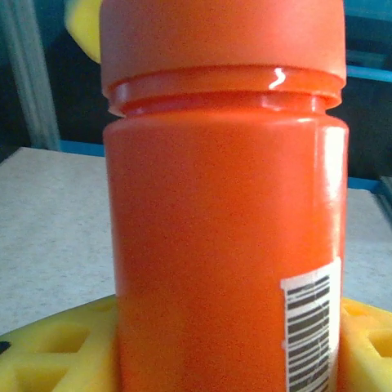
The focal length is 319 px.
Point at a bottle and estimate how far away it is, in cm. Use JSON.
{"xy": [221, 220], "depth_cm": 5.0}
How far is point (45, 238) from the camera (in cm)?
43.8
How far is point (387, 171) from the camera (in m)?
0.68
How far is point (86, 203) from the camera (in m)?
0.51
